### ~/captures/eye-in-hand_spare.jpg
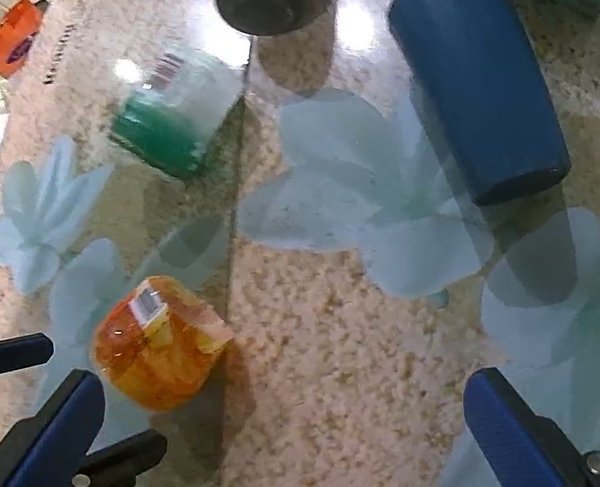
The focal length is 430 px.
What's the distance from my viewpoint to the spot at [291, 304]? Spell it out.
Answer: ten inches
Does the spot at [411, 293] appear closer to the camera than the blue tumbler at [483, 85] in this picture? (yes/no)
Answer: no
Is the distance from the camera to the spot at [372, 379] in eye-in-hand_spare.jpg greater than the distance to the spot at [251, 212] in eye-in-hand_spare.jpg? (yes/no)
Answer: no
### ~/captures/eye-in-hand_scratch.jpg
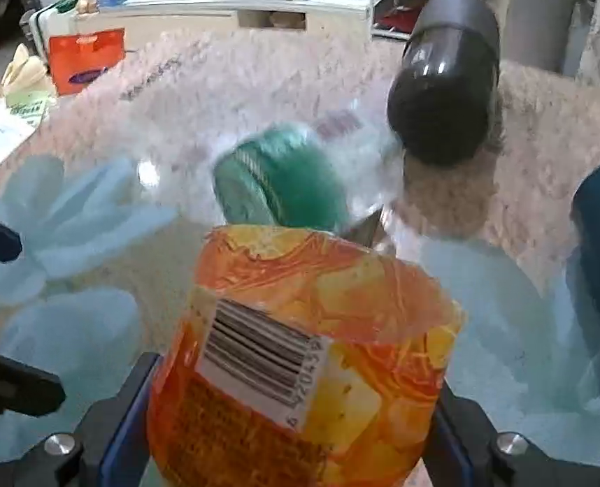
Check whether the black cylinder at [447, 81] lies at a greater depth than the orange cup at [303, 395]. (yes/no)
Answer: yes
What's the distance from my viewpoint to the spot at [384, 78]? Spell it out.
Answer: fourteen inches
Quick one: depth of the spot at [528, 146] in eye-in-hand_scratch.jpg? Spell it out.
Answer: eleven inches
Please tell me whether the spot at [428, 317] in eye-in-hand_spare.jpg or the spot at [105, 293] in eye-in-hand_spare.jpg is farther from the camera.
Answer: the spot at [105, 293] in eye-in-hand_spare.jpg
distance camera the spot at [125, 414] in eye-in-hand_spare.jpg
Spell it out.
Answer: eleven inches
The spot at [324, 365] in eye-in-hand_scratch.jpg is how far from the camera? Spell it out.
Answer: three inches
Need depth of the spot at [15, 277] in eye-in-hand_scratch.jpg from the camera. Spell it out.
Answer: nine inches
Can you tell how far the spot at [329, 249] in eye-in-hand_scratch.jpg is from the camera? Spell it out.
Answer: three inches
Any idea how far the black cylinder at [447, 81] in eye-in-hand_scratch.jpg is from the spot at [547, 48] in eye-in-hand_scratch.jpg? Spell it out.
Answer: fifty-six inches
